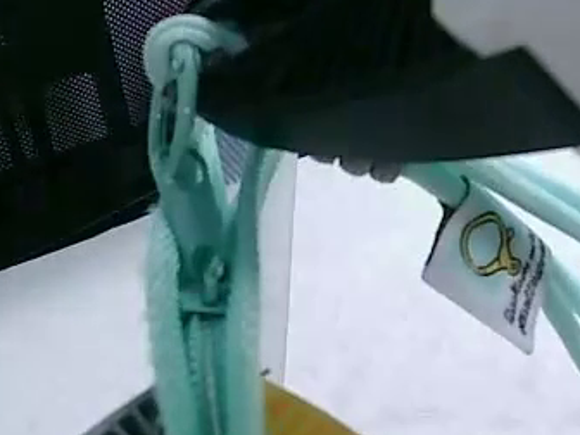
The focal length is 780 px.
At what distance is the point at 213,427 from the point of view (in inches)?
4.70

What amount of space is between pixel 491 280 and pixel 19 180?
537 mm

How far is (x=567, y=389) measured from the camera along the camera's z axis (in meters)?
0.36

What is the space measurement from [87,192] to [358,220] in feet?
0.90

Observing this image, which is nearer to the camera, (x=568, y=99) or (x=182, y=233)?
(x=568, y=99)

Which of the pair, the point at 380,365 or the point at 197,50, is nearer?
the point at 197,50

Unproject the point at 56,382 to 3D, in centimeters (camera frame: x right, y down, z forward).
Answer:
(-12.4, 8.7, 40.7)

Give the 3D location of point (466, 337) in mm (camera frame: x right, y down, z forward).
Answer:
(91, 62, 403)

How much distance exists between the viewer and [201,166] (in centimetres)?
13.2

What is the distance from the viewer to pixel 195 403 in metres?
0.12

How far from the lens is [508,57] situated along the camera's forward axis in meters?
0.09

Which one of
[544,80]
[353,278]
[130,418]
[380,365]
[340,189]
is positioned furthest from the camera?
[340,189]

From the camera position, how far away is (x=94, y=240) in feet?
1.73

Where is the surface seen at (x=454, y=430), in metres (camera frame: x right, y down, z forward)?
(0.074, 0.096, 0.351)

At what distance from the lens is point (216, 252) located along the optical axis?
0.13 m

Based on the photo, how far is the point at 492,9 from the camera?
91 mm

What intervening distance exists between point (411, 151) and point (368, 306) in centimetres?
32.4

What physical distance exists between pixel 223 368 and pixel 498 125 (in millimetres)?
55

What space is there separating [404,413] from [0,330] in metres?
0.24

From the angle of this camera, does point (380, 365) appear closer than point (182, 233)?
No

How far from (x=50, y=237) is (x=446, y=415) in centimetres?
42.8

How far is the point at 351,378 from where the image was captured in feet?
1.27

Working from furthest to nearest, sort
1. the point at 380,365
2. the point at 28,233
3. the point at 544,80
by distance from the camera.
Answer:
1. the point at 28,233
2. the point at 380,365
3. the point at 544,80
